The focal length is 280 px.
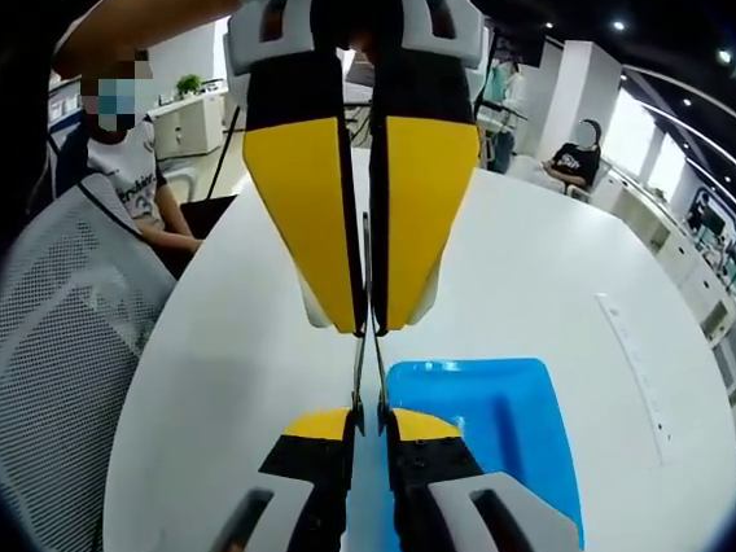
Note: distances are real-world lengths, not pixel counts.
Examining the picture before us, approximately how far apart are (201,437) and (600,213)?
1.089 m

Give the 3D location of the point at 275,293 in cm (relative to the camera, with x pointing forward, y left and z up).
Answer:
(25.9, 9.1, -1.7)

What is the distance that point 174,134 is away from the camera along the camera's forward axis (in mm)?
2409

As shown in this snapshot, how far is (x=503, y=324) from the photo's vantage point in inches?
10.28

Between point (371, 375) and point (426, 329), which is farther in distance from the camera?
point (426, 329)

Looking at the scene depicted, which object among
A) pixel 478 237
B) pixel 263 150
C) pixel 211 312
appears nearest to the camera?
pixel 263 150

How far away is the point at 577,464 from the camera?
0.475ft

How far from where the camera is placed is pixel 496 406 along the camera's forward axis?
18.8 centimetres

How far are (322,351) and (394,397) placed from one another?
0.294ft

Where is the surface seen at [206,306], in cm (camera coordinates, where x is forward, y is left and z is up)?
(23.5, 15.9, -2.8)

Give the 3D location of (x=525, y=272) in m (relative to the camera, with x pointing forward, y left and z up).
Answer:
(0.334, -0.217, 0.006)

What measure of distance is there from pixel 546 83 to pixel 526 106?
550mm

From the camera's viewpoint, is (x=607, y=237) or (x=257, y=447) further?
(x=607, y=237)

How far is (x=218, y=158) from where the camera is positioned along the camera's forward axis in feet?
8.081

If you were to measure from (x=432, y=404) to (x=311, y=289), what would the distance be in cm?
17.1

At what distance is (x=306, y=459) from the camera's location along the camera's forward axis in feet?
0.213

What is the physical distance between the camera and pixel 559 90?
99.94 inches

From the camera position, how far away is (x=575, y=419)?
180mm

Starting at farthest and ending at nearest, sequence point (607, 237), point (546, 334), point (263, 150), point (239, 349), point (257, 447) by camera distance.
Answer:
point (607, 237) > point (546, 334) > point (239, 349) > point (257, 447) > point (263, 150)

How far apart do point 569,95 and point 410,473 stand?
444.8cm

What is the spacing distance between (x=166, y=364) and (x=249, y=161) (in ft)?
0.735

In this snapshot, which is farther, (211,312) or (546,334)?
(546,334)

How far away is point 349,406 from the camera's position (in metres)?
0.187
